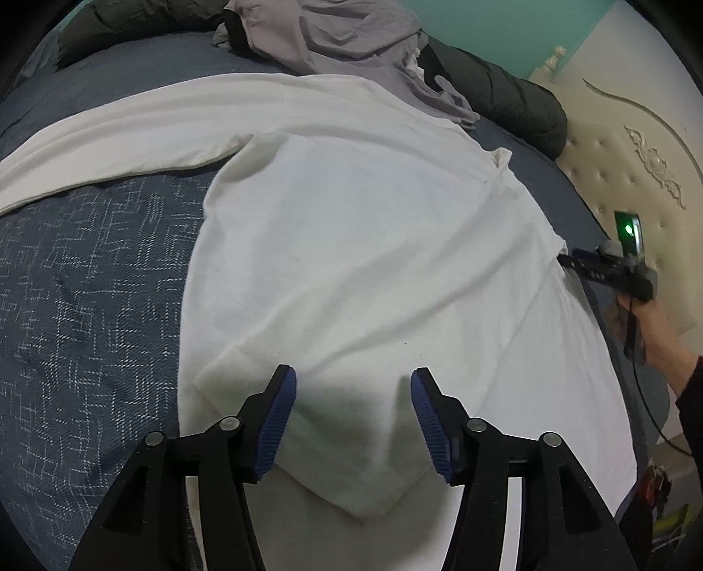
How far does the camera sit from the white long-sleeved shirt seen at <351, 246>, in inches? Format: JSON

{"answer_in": 5.6}

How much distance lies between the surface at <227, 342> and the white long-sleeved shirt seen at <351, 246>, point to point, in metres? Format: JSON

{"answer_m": 0.081}

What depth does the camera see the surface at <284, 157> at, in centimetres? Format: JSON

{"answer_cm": 15.5}

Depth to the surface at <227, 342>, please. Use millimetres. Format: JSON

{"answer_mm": 98}

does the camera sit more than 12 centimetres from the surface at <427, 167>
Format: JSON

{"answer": true}

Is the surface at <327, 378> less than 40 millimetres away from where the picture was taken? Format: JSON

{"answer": false}

